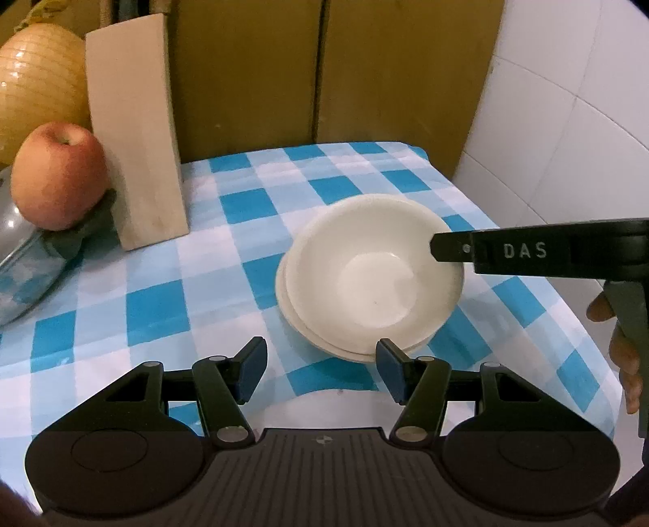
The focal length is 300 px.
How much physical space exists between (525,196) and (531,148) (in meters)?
0.099

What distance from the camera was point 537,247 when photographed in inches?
3.75

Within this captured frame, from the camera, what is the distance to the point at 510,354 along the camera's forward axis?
0.234m

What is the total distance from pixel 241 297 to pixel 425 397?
7.64 inches

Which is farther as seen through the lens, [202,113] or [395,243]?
[202,113]

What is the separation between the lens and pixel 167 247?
0.270 metres

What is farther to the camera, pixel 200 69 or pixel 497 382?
pixel 200 69

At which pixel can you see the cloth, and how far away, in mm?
[227, 283], 252 mm

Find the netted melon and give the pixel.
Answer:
[36, 77]

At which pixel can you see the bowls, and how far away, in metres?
[369,275], 0.210 metres

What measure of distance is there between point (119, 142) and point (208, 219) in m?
0.129

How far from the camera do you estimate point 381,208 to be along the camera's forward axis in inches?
8.22

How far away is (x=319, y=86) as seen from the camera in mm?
386

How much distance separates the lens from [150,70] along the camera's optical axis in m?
0.178

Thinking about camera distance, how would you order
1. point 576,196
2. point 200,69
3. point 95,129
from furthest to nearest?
1. point 576,196
2. point 200,69
3. point 95,129

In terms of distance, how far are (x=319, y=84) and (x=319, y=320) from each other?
36.5cm

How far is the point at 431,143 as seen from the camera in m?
0.546

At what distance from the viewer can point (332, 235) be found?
8.32 inches

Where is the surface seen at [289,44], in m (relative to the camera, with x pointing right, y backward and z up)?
(-0.050, -0.320, 0.310)

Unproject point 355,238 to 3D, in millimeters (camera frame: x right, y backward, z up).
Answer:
(21, -215, 26)
